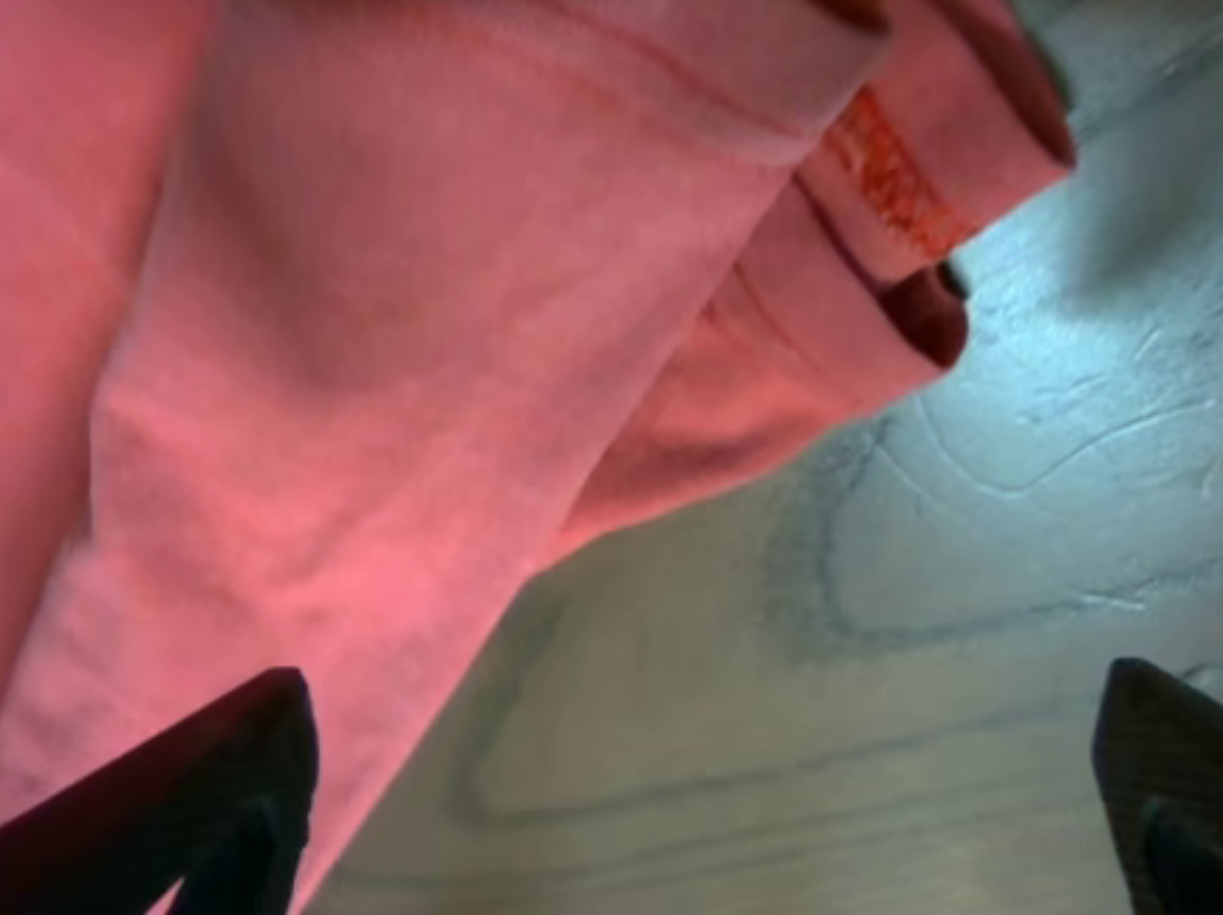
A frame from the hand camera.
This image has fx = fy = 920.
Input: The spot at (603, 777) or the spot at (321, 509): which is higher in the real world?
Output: spot at (321, 509)
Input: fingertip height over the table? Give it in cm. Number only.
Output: 5.4
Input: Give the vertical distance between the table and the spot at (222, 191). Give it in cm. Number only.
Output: 1.8
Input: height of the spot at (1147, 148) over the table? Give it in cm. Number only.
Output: 0.0
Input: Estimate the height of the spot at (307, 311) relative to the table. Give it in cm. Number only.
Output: 2.3
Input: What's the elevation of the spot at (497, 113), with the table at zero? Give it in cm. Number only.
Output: 1.6
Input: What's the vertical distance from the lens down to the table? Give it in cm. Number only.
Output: 10.5
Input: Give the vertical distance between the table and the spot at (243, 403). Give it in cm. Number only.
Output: 2.6
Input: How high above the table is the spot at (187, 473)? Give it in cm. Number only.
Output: 3.0
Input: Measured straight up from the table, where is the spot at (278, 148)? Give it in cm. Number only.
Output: 1.8
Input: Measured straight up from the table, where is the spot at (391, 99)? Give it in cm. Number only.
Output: 1.7
